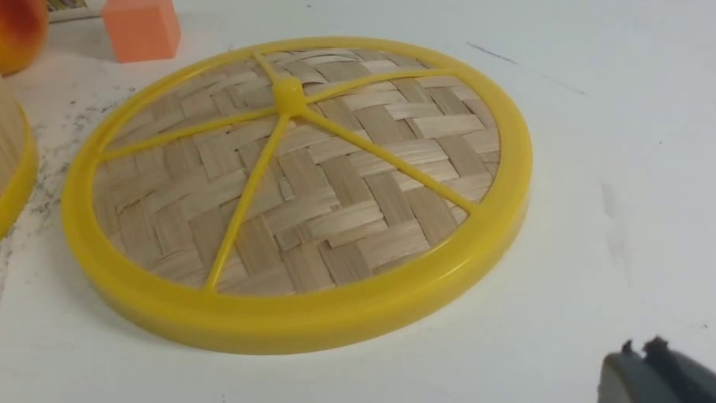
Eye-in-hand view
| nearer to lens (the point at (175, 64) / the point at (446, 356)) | the point at (446, 356) |
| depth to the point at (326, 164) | 31.5 cm |
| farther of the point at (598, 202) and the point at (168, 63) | the point at (168, 63) |
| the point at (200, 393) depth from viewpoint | 26.7 cm |
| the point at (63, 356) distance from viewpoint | 28.7 cm |
